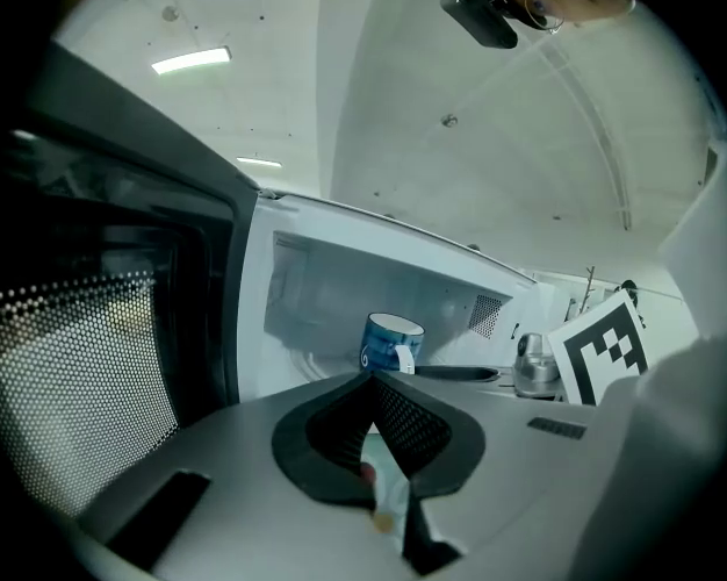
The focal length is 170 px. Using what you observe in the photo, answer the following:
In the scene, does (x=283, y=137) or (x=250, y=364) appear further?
(x=283, y=137)

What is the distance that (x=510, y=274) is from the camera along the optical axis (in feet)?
0.569

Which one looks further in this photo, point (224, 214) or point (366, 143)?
point (366, 143)

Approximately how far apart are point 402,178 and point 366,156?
912 millimetres

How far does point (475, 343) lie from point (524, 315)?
0.082 meters

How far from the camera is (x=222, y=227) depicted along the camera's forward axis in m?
0.082

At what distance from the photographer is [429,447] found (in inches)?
2.30

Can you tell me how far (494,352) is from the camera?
0.208 m

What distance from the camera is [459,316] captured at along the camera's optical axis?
0.902 ft

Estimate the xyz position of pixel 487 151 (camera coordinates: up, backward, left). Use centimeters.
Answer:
(219.0, -196.9, -194.0)

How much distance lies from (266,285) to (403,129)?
10.291ft

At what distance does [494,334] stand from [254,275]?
29.0 centimetres

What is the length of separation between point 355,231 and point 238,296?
105 millimetres

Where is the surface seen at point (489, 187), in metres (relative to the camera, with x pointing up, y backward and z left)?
(2.070, -2.766, -2.527)

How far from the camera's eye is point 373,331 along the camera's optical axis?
0.207 m

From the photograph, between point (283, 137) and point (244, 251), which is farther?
point (283, 137)

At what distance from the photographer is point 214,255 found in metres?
0.082

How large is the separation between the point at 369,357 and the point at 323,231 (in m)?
0.154

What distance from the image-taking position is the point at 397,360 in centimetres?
18.8

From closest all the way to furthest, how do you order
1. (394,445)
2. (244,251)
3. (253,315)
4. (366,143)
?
(394,445) → (244,251) → (253,315) → (366,143)

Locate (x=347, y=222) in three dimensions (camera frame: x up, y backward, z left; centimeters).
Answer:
(5.4, -13.4, 1.3)

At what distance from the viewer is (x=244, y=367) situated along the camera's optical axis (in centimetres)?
13.6

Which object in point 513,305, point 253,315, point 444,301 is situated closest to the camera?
point 253,315
